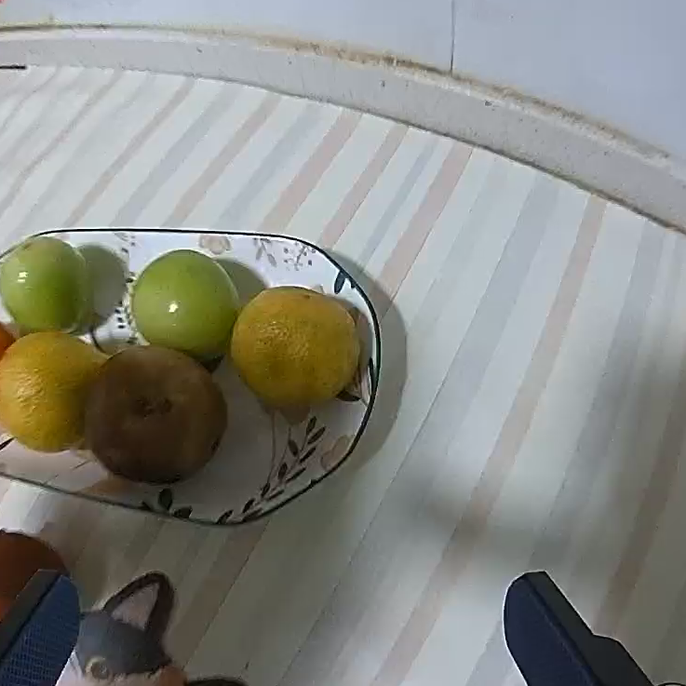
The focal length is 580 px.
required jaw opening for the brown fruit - 65 mm
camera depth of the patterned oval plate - 256 mm
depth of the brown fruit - 241 mm
